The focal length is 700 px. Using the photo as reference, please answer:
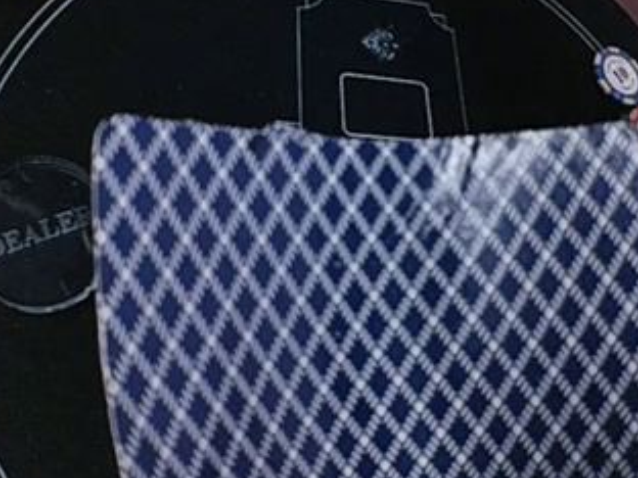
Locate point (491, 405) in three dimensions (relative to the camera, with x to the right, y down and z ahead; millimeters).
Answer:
(16, 16, 64)

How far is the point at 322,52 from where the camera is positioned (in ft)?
1.08

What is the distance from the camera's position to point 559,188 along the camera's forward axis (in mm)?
66

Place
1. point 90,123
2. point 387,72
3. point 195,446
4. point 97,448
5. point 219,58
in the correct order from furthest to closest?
1. point 387,72
2. point 219,58
3. point 90,123
4. point 97,448
5. point 195,446

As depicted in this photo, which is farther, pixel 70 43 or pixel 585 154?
pixel 70 43

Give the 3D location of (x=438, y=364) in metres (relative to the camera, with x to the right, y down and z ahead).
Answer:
(0.011, 0.012, 0.064)

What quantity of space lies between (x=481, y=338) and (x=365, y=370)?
0.038 ft

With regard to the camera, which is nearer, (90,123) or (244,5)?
(90,123)

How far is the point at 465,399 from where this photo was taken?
0.210 feet

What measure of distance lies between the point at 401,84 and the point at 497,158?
27.9cm

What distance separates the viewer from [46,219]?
0.866ft

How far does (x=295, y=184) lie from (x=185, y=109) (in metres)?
0.25

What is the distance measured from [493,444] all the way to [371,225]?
24mm

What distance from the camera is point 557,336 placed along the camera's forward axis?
6.5 cm

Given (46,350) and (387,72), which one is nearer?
(46,350)

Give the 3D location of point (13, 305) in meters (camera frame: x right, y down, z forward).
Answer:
(-0.119, 0.026, 0.252)

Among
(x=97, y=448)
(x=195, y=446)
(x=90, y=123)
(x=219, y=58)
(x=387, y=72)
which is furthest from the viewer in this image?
(x=387, y=72)

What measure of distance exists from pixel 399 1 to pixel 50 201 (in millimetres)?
206

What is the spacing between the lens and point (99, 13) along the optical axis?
30.1cm

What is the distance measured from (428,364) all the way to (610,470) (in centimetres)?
2.2

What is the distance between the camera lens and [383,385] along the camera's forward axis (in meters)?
0.06

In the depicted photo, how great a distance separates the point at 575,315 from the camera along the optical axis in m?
0.07

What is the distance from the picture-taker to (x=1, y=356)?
9.75 inches
